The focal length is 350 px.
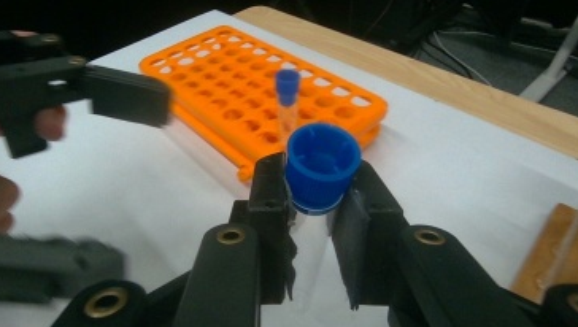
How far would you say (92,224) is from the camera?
277 mm

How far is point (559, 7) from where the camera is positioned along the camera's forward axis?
5.603 feet

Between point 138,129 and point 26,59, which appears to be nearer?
point 26,59

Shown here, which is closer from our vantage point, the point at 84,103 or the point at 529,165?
the point at 529,165

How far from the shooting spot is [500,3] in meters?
1.48

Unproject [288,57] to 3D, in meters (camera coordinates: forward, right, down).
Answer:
(0.360, -0.001, -0.110)

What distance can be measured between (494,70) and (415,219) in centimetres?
157.6

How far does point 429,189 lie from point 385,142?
6.5 cm

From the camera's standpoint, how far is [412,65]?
465 millimetres

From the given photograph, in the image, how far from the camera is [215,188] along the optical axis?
302 millimetres

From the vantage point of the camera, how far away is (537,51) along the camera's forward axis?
163.7 centimetres

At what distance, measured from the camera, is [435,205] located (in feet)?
0.92

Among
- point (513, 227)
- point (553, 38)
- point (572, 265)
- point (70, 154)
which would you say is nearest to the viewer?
point (572, 265)

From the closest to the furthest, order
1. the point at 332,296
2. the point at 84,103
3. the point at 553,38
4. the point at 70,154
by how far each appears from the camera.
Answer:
the point at 332,296
the point at 70,154
the point at 84,103
the point at 553,38

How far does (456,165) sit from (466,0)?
1.95 meters

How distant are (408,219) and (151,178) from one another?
22.5cm

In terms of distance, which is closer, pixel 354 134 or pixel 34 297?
pixel 34 297

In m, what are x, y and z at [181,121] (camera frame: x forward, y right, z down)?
(0.368, -0.116, -0.045)

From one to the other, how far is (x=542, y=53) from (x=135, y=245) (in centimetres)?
196.1

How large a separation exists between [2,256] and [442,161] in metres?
0.31

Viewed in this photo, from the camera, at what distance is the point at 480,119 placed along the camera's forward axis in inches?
13.90

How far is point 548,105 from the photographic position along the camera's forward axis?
1.35 m

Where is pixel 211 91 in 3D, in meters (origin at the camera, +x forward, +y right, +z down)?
(0.323, -0.073, -0.068)
